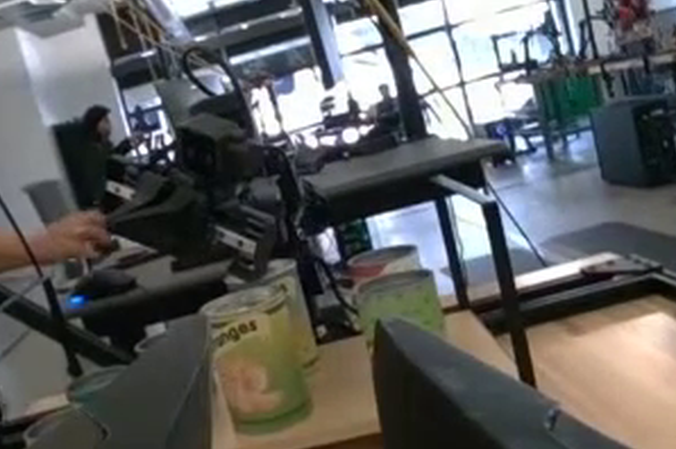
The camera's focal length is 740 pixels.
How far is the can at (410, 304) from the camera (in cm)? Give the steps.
True size ≈ 6.1 cm
Edges: (359, 314), (439, 299)
Apparent size = √((439 - 359)² + (314 - 299)²) = 81 px
Depth = focal length · true size / apparent size = 740 · 6.1 / 81 = 55.7 cm
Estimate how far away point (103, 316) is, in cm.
115.5
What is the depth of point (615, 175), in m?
5.087
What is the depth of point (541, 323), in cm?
75.3
